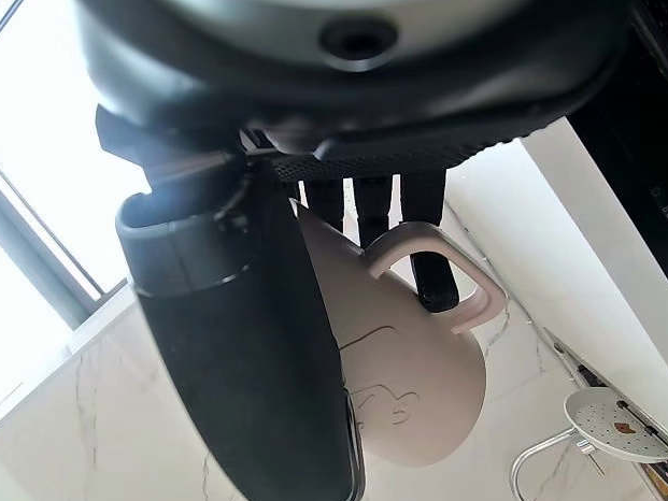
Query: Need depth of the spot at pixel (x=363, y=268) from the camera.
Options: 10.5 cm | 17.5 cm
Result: 10.5 cm
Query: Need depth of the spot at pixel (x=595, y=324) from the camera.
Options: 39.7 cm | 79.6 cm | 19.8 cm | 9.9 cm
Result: 39.7 cm
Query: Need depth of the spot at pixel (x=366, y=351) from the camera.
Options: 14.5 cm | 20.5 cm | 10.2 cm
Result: 10.2 cm
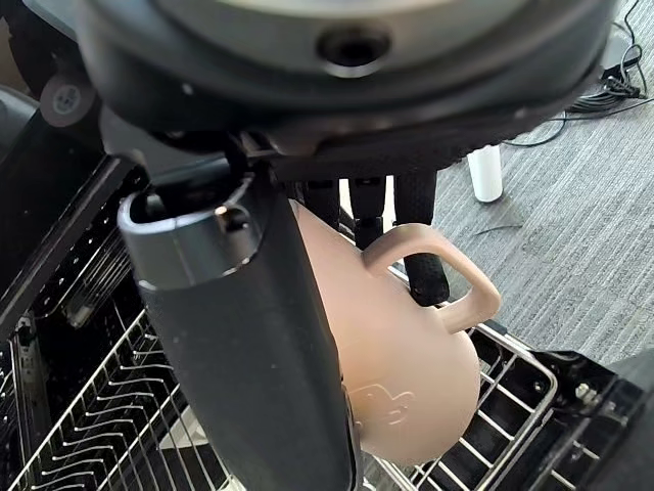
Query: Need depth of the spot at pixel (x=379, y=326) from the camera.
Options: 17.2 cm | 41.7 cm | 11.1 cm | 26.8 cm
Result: 11.1 cm
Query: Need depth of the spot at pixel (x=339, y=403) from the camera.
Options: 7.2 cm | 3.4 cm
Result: 7.2 cm
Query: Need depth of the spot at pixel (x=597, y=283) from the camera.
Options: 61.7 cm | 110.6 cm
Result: 61.7 cm
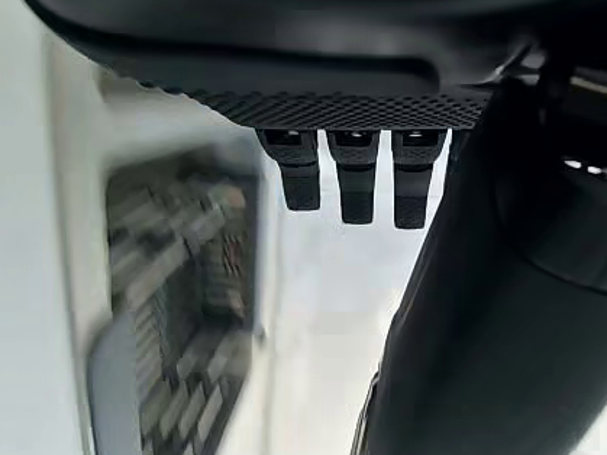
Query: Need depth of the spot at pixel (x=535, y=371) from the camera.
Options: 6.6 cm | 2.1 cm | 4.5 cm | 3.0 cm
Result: 6.6 cm
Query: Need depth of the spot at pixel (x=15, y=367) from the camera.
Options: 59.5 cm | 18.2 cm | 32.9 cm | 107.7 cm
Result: 18.2 cm
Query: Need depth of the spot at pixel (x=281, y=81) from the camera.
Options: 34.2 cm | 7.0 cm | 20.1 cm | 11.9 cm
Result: 7.0 cm
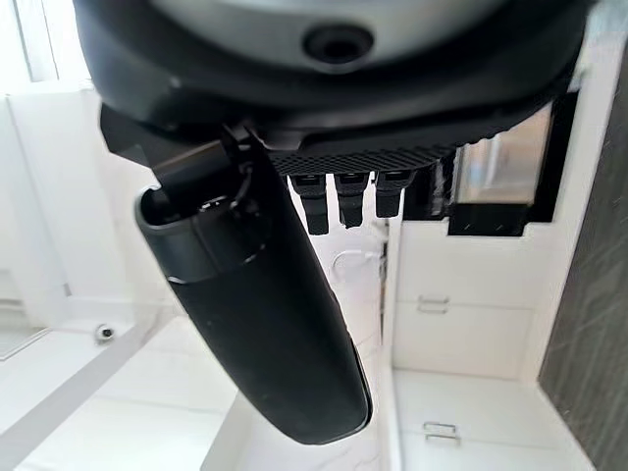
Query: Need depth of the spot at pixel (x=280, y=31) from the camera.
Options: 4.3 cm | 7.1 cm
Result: 4.3 cm
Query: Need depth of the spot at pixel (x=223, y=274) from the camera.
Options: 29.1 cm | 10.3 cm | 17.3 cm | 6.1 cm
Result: 6.1 cm
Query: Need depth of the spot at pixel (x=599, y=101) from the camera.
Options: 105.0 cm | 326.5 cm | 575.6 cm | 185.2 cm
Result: 105.0 cm
